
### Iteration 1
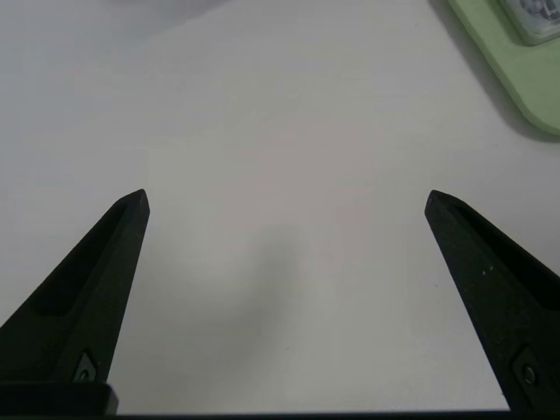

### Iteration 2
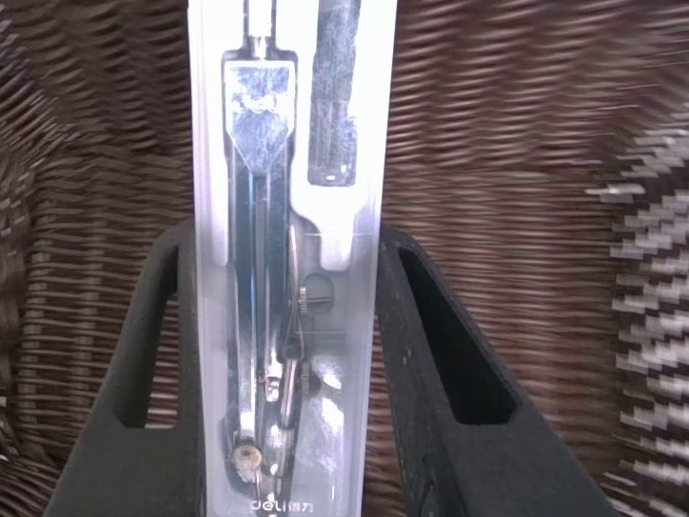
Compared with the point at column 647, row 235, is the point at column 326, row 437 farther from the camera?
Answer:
No
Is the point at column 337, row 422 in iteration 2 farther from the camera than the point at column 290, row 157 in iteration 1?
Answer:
No
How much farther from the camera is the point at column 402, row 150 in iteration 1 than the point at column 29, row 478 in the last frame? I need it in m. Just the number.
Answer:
0.058
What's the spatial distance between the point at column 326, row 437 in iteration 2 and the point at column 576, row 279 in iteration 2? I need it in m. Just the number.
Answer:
0.136
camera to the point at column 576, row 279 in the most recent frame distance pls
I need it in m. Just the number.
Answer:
0.262
